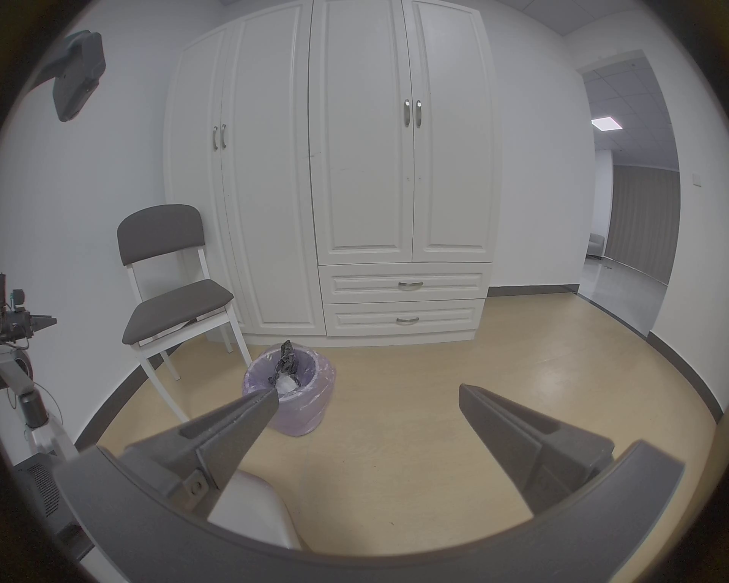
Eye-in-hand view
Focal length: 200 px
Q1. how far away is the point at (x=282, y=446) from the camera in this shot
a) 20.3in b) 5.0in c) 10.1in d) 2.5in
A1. a) 20.3in

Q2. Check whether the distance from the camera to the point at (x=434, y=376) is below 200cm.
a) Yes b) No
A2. a) Yes

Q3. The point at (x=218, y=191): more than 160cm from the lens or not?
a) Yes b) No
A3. b) No

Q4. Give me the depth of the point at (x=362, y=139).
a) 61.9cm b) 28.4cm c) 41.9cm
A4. a) 61.9cm

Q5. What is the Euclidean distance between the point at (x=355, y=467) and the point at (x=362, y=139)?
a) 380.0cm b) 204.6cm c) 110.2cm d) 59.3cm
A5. c) 110.2cm

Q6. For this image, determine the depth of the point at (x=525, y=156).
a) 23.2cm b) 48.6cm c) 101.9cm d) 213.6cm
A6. c) 101.9cm

